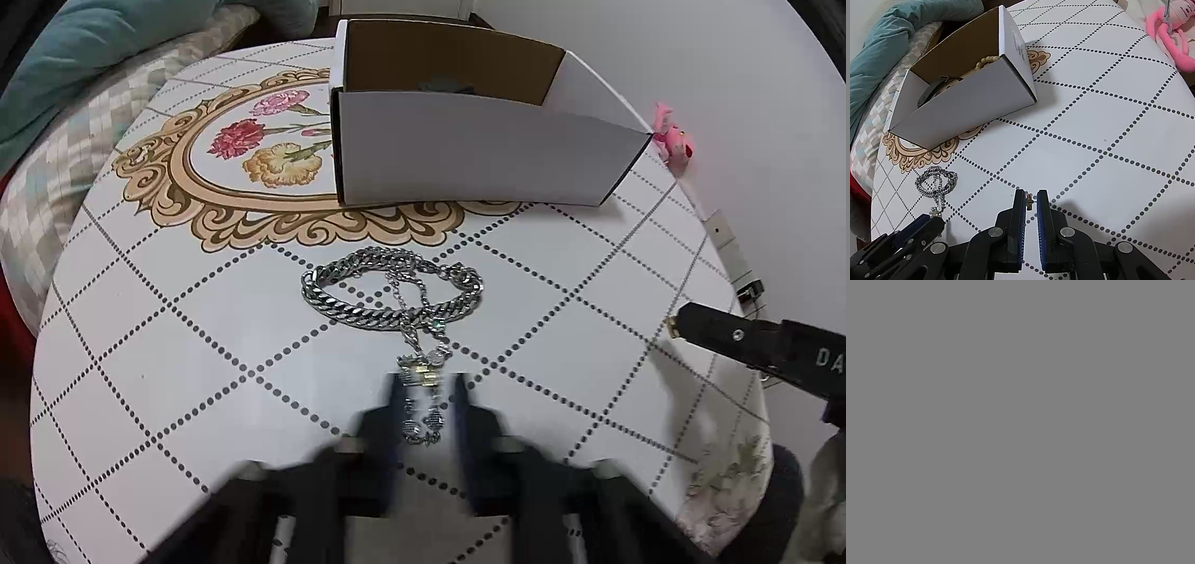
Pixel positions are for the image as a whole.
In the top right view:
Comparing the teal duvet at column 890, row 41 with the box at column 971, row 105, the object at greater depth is the teal duvet.
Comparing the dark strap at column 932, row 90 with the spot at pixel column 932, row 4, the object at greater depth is the spot at pixel column 932, row 4.
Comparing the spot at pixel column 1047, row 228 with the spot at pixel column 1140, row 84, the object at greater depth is the spot at pixel column 1140, row 84.
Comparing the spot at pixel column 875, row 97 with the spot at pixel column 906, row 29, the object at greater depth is the spot at pixel column 906, row 29.
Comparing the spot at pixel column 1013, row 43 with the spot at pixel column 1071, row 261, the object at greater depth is the spot at pixel column 1013, row 43.
